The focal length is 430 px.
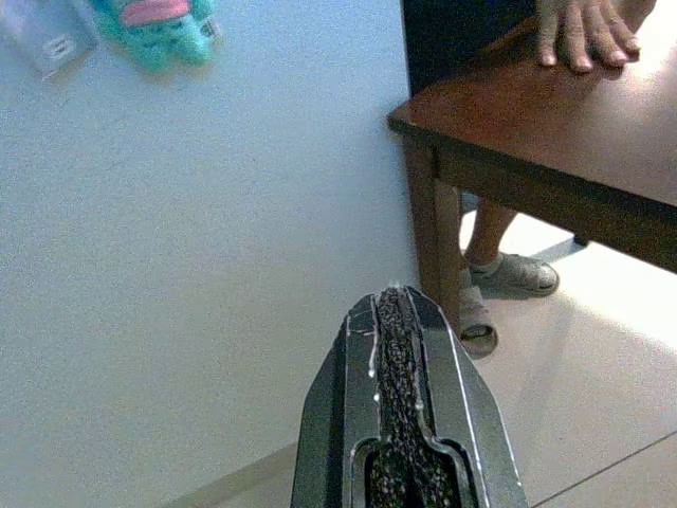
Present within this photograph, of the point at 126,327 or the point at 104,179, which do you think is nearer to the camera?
the point at 104,179

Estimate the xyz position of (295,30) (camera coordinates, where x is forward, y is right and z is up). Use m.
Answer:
(0.371, -0.039, 0.195)

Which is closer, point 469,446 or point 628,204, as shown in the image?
point 469,446

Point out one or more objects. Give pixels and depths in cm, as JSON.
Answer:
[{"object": "table leg", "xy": [434, 234], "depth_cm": 54.5}]

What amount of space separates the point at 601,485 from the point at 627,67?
27.76 inches

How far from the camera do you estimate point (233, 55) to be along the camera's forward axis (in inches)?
14.37

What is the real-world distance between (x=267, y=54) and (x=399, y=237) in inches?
10.86

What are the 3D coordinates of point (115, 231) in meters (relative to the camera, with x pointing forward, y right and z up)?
(0.427, -0.224, 0.024)

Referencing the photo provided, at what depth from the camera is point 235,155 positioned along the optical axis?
0.420 meters

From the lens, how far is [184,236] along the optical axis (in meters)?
0.454

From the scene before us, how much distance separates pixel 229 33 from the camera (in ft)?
1.160

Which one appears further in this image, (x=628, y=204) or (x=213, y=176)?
(x=213, y=176)

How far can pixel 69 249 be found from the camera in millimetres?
423

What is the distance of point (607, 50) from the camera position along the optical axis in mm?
418

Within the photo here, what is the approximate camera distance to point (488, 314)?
3.496 ft

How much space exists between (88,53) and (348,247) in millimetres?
325

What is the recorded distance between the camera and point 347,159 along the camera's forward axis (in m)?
0.463

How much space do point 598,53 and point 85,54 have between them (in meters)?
0.466
